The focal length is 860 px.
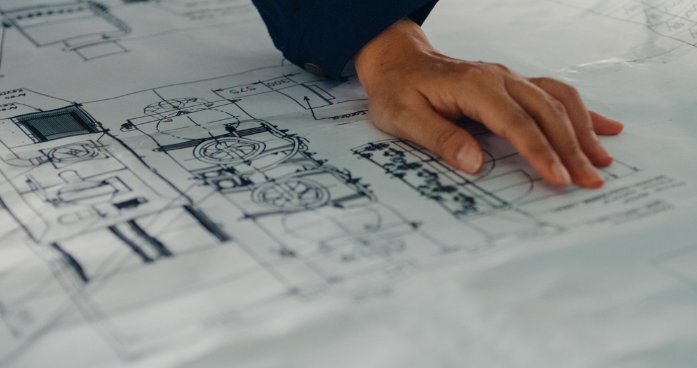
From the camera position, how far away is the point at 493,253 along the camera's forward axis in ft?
1.39

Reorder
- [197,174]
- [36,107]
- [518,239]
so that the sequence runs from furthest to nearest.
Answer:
1. [36,107]
2. [197,174]
3. [518,239]

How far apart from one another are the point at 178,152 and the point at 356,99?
15 cm

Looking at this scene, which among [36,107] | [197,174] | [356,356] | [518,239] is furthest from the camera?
[36,107]

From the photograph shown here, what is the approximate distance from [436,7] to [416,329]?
0.46 m

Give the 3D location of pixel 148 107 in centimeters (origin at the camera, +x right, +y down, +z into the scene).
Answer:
(-14, -5, 61)

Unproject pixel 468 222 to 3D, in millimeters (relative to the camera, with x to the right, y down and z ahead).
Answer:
(63, 20, 456)

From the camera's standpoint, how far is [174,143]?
554 mm

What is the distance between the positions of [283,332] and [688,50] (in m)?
0.44

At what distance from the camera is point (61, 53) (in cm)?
71

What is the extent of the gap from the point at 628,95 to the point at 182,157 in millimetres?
311

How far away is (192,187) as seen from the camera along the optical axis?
50 centimetres

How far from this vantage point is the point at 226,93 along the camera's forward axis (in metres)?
0.63

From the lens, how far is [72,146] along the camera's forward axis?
0.55 m

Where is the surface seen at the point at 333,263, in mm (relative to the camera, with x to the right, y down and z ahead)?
(-7, 39, 422)

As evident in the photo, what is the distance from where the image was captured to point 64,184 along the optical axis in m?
0.50

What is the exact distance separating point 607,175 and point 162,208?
25cm

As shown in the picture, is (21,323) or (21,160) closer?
(21,323)

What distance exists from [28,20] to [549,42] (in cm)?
46

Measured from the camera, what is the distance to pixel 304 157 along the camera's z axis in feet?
1.75

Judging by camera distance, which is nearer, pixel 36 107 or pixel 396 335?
pixel 396 335

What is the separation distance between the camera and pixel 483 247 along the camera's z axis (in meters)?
0.43
